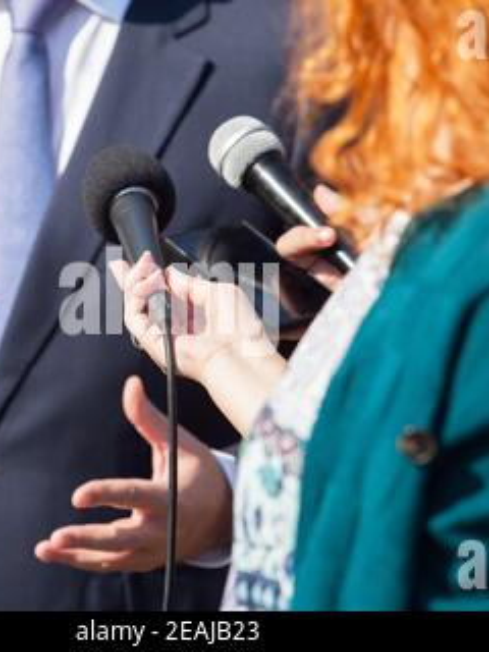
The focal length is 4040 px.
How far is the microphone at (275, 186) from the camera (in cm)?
428.8
